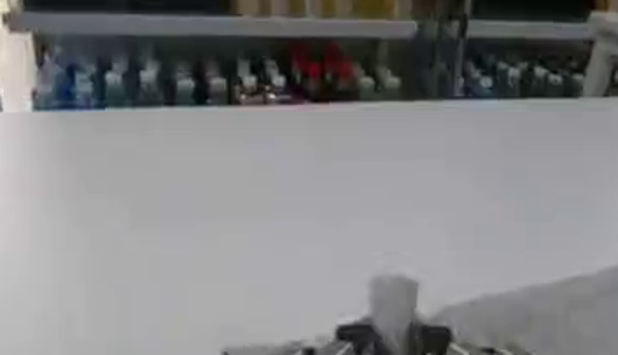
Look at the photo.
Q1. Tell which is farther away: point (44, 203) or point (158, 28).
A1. point (158, 28)

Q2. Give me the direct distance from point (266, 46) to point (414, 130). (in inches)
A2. 40.5 inches

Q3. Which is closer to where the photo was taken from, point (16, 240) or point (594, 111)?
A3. point (16, 240)

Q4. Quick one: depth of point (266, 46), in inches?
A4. 60.6 inches

